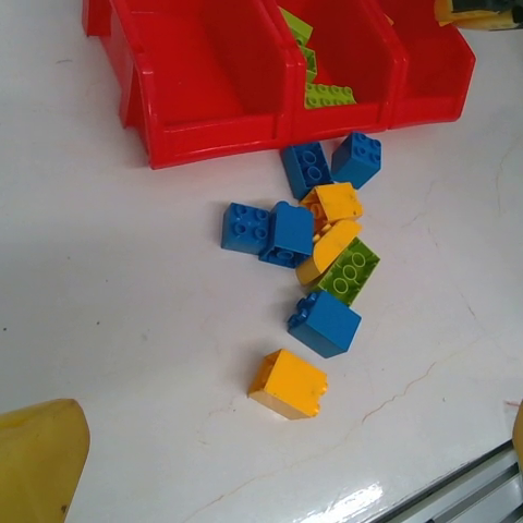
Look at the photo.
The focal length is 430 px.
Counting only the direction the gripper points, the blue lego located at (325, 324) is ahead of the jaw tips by 19.0 cm.
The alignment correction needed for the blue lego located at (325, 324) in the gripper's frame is 2.1 cm to the right and 10.3 cm down.
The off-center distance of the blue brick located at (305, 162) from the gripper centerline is 0.7 cm to the right.
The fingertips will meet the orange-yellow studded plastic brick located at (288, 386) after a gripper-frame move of 0.5 cm to the left, 12.4 cm down and 14.8 cm forward.
